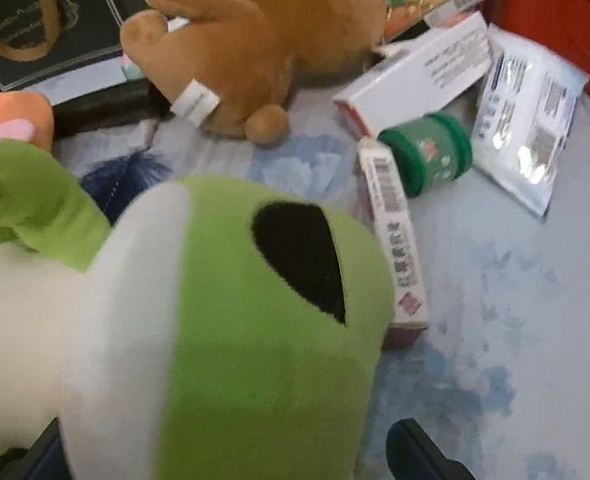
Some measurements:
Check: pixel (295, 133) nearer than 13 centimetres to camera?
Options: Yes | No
No
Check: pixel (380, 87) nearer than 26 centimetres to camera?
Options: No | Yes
Yes
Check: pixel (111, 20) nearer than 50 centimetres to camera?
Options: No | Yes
Yes
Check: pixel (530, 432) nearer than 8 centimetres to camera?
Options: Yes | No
No
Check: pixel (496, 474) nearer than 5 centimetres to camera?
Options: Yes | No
No
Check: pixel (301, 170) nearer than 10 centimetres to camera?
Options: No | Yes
No
